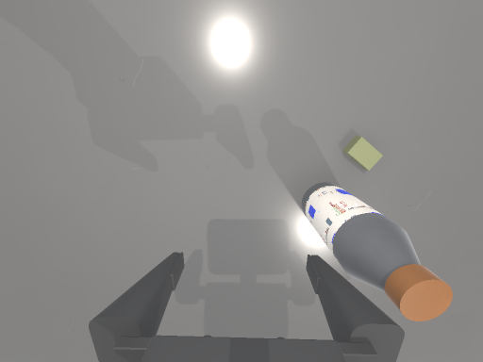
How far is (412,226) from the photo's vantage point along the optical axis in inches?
10.81

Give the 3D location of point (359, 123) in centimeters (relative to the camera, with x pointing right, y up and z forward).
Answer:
(13.3, 6.6, 23.6)

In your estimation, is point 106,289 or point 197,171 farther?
point 106,289

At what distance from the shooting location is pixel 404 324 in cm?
32.2

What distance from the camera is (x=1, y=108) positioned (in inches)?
8.83

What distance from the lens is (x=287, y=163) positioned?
0.248 metres

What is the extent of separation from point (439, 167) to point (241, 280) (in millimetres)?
289

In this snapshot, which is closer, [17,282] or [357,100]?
[357,100]

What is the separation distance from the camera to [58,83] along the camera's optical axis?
0.718 ft

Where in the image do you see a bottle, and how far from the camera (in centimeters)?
[376, 251], 14.2 centimeters

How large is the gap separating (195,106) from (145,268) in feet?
0.732

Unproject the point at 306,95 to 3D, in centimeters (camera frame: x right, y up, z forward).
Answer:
(7.2, 9.3, 22.7)

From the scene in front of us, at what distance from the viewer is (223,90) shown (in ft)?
0.735

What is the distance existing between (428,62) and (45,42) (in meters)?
0.395

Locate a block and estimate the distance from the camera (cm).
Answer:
(362,153), 23.2 cm

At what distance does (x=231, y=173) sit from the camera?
0.250 m

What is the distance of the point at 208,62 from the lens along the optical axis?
0.709 ft

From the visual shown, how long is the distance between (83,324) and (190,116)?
0.346 meters
